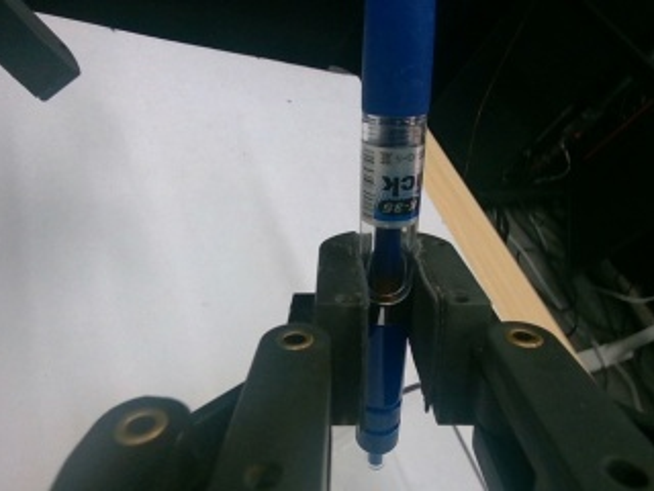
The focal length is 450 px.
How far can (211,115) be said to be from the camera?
0.34m

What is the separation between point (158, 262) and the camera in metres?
0.25

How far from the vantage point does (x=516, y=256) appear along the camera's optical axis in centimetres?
149.6

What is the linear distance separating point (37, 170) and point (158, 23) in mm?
338

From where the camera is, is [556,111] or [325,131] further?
[556,111]

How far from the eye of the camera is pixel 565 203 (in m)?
1.66

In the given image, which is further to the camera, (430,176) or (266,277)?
(430,176)

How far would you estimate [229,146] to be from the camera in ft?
1.09

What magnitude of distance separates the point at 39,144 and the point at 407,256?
10.18 inches

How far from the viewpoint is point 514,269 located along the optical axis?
42.6 centimetres

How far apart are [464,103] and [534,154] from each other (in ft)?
1.40

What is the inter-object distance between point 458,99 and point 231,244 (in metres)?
1.28

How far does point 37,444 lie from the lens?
0.590ft

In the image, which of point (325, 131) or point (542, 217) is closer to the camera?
point (325, 131)

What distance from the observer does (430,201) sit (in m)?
0.41

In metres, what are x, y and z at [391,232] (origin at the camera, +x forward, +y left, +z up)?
(0.091, -0.013, 0.003)

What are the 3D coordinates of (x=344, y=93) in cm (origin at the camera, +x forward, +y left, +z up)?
(45.1, -1.8, 15.5)
